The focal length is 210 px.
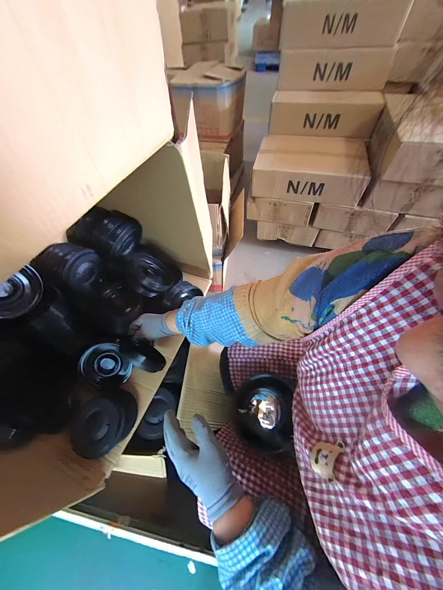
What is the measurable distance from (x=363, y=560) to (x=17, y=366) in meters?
0.67

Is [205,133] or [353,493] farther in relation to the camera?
[205,133]

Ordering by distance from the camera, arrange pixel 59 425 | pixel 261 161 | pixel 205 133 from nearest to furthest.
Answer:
pixel 59 425 < pixel 261 161 < pixel 205 133

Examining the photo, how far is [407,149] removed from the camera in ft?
3.43

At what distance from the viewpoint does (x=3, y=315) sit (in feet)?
1.45

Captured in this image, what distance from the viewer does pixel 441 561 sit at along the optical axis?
0.15 meters

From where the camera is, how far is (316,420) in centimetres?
27.7

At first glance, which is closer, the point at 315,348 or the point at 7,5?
the point at 7,5

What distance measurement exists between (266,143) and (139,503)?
1.99 metres

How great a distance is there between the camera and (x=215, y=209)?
1015 millimetres

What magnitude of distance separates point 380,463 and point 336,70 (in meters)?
2.27

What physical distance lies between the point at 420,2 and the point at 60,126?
2616 mm

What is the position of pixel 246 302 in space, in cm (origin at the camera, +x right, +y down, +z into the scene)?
(4.4, 1.4, 36.7)

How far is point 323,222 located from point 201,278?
3.874 ft

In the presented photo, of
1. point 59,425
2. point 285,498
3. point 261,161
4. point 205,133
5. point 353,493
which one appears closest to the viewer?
point 353,493

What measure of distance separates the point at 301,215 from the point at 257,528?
158.1 centimetres

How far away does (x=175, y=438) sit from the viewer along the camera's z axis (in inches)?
13.14

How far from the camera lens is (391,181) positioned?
1205mm

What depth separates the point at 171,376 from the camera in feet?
2.00

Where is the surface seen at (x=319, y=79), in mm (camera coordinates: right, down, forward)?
(681, -1503, 1476)

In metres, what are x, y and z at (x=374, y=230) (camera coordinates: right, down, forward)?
(1.048, -0.445, 1.453)

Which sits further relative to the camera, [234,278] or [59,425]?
[234,278]

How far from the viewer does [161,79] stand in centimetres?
28.3
